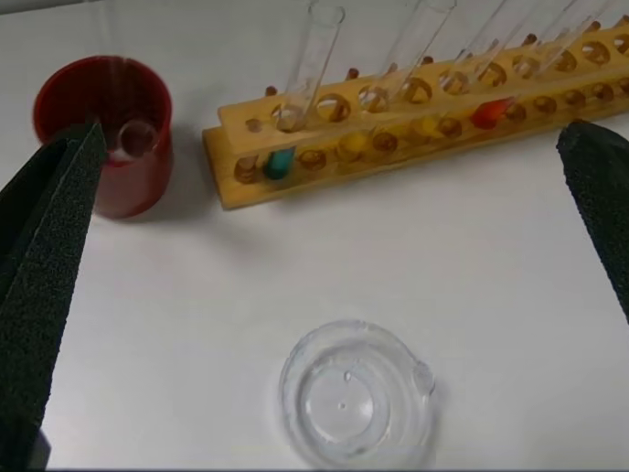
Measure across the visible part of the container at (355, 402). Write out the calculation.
Real size: about 10.4 cm
Edges: (278, 393), (435, 396)
Size in the image = sqrt((435 - 278)^2 + (396 - 393)^2) = 157 px
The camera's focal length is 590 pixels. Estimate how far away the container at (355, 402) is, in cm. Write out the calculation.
Depth = focal length * real size / size in the image = 590 * 10.4 / 157 = 39.1 cm
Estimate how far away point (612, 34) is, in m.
0.438
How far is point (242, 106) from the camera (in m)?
0.371
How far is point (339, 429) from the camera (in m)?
0.371
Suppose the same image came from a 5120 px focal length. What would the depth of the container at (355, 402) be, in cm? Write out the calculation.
Depth = focal length * real size / size in the image = 5120 * 10.4 / 157 = 339.2 cm
